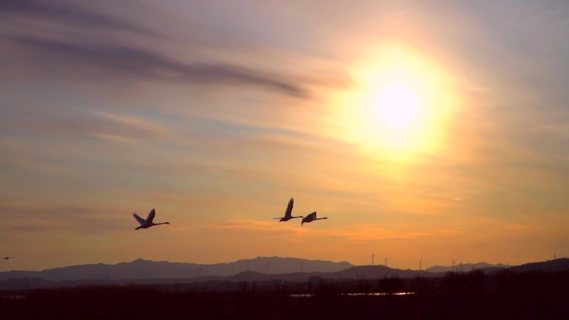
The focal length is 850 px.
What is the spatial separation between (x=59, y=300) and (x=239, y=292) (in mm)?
10584

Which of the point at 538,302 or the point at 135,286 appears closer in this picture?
the point at 538,302

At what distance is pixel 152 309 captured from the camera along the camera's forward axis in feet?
153

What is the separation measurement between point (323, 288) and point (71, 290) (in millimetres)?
15733

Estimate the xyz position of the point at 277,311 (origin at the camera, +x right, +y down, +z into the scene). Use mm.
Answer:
(-392, 8384, 47000)

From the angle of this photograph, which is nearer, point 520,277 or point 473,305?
point 473,305

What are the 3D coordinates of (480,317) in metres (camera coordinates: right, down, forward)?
(10.22, 8.25, 44.28)

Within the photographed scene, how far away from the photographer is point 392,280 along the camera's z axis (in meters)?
56.7

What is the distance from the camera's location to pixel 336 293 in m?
51.0

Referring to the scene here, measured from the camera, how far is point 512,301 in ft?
158

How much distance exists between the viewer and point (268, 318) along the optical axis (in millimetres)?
44812

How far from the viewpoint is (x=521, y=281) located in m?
59.0

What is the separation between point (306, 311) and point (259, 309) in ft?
9.09

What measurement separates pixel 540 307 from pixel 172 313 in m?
20.2

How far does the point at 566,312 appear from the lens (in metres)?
46.1

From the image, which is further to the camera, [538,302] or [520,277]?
[520,277]

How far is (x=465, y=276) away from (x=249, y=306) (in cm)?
2027

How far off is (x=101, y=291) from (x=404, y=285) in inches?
918

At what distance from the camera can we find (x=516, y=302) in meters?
47.8

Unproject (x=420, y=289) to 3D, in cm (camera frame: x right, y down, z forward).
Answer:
(936, 893, 5844)

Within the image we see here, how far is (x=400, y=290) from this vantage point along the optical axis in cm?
5844
